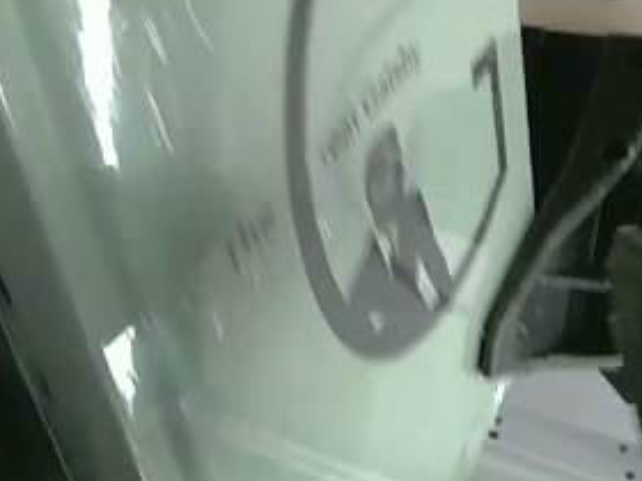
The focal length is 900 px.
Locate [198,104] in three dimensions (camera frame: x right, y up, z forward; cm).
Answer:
(-1.6, 1.8, 11.5)

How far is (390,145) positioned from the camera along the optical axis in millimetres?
167

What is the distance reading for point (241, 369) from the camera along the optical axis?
5.18 inches

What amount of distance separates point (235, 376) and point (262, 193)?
0.03 metres

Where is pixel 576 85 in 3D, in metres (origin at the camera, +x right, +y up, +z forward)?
(0.083, 0.050, 0.287)

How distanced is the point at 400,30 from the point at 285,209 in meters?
0.05

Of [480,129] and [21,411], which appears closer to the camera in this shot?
[21,411]

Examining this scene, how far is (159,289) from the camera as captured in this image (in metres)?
0.11

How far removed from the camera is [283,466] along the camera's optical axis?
145mm

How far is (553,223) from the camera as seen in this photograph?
9.41 inches

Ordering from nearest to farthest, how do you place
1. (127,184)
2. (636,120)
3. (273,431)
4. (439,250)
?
1. (127,184)
2. (273,431)
3. (439,250)
4. (636,120)

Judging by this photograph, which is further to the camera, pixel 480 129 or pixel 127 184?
pixel 480 129

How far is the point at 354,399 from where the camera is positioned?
0.538ft

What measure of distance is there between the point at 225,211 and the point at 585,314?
0.17 meters

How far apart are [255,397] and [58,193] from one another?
5.1 cm

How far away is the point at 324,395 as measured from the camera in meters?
0.15

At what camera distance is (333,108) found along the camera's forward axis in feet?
0.48

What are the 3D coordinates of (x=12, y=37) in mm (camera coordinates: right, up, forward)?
(-30, 20, 88)

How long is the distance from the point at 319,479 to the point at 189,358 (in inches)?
1.88

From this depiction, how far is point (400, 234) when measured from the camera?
6.84 inches

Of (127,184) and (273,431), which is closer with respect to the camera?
(127,184)

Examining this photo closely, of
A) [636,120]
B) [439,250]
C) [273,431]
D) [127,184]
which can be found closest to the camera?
[127,184]

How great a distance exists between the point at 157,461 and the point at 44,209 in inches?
1.53
